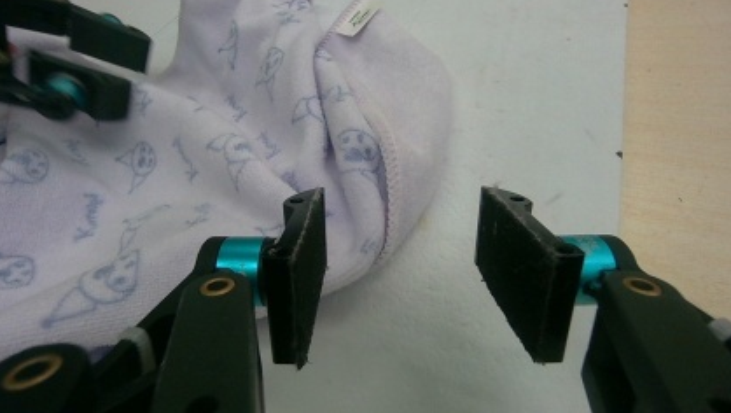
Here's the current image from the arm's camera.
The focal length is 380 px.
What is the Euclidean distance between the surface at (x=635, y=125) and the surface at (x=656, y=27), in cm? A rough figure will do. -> 10 cm
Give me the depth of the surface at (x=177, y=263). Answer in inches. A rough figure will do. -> 6 in
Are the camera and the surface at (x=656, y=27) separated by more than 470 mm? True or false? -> False
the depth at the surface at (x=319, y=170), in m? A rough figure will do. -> 0.17 m
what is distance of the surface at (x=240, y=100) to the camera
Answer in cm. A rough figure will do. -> 21 cm
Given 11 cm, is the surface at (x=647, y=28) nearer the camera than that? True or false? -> False
